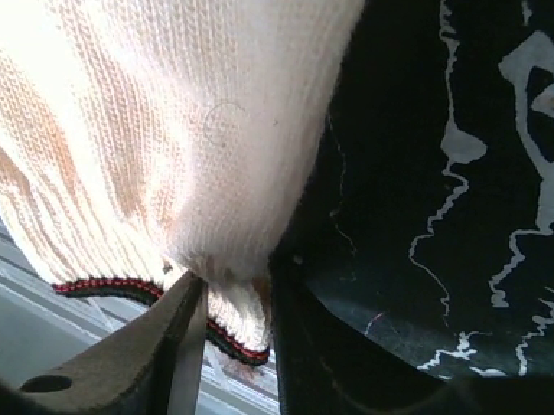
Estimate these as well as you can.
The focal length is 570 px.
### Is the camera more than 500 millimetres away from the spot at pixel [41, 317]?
No.

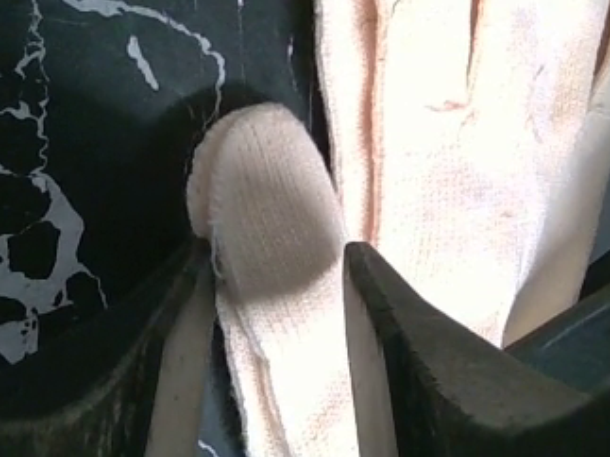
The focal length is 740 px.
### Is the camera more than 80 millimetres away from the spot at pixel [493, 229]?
Yes.

